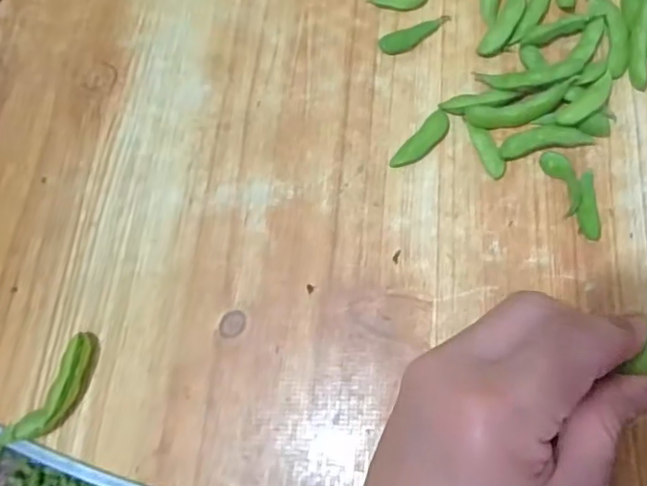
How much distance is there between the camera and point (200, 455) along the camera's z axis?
29.6 centimetres

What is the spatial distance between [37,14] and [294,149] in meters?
0.182

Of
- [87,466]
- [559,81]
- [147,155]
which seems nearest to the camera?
[559,81]

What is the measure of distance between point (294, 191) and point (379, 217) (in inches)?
1.88

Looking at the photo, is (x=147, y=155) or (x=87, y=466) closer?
(x=87, y=466)

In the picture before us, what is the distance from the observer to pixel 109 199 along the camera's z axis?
34.0 centimetres

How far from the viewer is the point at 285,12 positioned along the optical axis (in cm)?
34.3

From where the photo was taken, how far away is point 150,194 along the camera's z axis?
0.336 meters

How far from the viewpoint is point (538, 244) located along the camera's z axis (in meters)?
0.276

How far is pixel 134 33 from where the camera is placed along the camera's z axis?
1.184 feet

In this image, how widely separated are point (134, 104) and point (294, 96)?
0.091 m

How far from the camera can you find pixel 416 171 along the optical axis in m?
0.300

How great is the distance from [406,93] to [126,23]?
0.573 feet

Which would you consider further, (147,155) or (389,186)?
(147,155)

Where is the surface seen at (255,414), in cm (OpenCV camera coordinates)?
(-2.7, 7.7, 29.4)

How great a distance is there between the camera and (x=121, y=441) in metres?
0.307

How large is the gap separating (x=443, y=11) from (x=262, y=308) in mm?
192

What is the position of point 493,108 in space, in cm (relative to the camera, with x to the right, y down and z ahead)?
(8.9, -7.0, 28.7)

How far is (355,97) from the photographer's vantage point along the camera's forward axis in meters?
0.319

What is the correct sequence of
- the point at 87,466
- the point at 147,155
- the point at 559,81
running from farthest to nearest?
the point at 147,155 > the point at 87,466 > the point at 559,81

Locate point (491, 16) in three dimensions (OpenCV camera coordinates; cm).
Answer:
(9.5, -12.9, 30.7)

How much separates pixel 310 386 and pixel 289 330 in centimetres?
2.8

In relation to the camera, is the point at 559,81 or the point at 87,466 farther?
the point at 87,466
